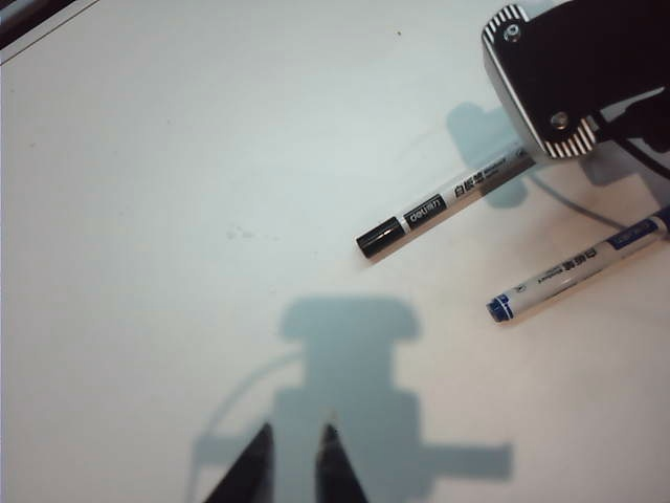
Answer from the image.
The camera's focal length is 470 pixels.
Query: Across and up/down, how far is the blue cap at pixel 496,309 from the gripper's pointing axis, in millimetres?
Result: 102 millimetres to the right, 95 millimetres down
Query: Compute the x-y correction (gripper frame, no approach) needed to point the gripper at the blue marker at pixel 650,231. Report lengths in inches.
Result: 7.5 inches to the right, 1.9 inches down
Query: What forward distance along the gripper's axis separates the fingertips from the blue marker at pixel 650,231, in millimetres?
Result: 195 millimetres
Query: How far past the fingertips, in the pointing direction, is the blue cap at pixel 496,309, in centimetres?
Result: 17.8 centimetres
